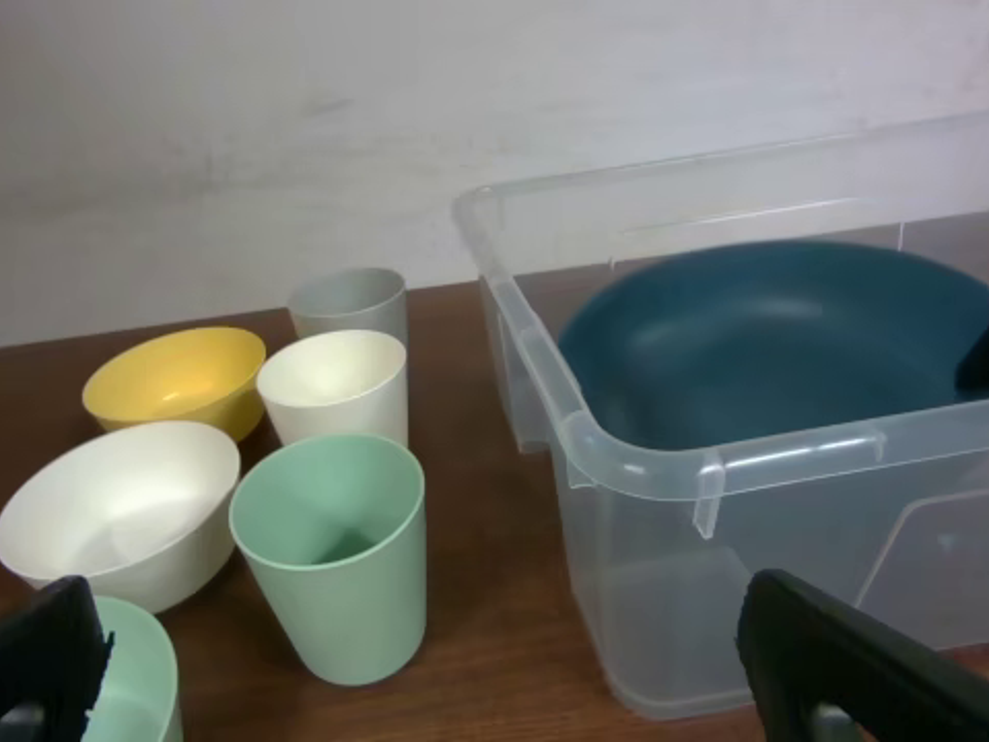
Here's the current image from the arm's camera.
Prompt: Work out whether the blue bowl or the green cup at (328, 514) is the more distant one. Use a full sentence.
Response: Between the blue bowl and the green cup at (328, 514), the more distant from the lens is the blue bowl.

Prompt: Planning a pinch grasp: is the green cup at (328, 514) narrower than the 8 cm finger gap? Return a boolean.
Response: True

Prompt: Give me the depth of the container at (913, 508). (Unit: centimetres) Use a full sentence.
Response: The camera is separated from the container at (913, 508) by 19.0 cm.

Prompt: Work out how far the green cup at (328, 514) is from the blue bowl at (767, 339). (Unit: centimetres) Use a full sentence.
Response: A straight line from the green cup at (328, 514) to the blue bowl at (767, 339) would be 26.4 cm long.

